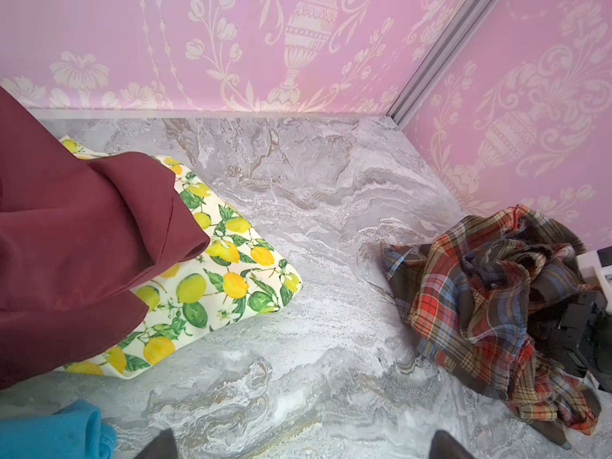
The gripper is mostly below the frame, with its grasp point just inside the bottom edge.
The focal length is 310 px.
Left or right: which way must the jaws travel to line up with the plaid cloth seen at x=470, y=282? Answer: right
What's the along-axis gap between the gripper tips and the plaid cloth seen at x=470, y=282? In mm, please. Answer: approx. 259 mm
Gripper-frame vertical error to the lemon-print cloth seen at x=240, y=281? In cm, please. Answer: 4 cm down
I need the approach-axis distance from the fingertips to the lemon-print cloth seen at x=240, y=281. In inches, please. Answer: approx. 7 in
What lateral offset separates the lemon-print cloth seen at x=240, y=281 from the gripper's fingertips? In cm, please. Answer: 5 cm left
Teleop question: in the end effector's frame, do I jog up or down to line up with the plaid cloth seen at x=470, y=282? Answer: down
